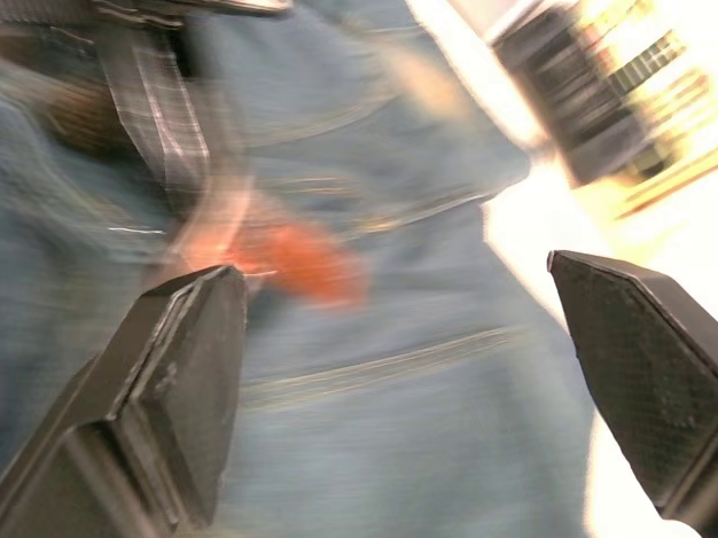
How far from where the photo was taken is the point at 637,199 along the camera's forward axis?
1.720 ft

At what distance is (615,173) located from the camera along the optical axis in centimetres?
52.8

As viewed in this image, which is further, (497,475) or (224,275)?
(497,475)

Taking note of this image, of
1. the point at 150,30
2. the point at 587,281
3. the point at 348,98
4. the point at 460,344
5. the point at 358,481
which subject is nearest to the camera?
the point at 587,281

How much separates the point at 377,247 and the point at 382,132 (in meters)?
0.107

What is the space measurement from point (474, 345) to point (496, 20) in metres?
0.470

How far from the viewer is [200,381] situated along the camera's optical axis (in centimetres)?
7.2

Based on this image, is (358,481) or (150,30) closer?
(150,30)

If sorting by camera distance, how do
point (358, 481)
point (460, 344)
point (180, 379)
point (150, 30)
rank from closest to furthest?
point (180, 379), point (150, 30), point (358, 481), point (460, 344)

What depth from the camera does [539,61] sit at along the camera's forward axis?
555 millimetres

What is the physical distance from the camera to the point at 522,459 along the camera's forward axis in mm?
227

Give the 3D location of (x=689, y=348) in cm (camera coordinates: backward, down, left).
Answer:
(-6.2, 1.1, -4.6)

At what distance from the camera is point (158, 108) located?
0.127m

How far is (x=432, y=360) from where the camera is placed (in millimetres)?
235

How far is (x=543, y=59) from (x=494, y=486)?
0.522 metres

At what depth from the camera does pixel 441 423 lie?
0.719 ft

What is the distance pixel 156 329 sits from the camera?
0.068 meters

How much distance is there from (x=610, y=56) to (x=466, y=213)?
38.0 centimetres

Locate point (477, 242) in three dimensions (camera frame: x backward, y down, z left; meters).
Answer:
(-0.304, -0.018, -0.079)

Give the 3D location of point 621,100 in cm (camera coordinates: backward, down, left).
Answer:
(-52.5, -19.7, -30.6)

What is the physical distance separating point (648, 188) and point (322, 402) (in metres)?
0.495

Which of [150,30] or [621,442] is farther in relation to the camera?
[150,30]

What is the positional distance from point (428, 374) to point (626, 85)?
0.486 metres
